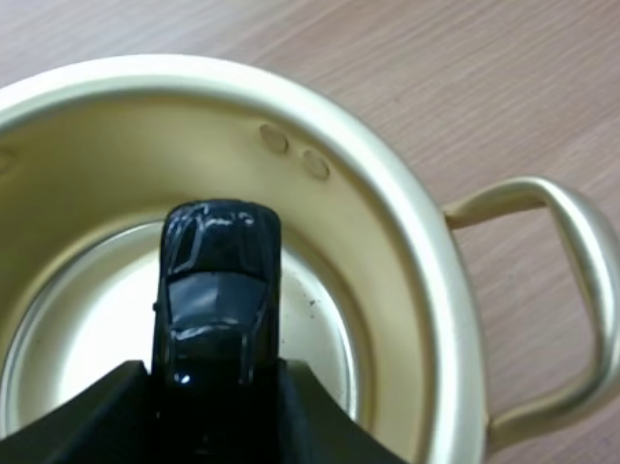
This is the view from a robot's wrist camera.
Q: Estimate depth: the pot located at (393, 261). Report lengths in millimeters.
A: The camera is 128 mm from the pot located at (393, 261).
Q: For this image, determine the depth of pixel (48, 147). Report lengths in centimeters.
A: 14.8 cm.
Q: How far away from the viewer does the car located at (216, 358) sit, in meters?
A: Depth: 0.106 m.
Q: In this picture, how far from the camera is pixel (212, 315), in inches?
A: Somewhere near 4.2 in.
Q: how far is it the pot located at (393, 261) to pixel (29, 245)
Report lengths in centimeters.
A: Around 11.5 cm.
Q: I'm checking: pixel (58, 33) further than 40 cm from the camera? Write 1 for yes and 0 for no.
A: 0
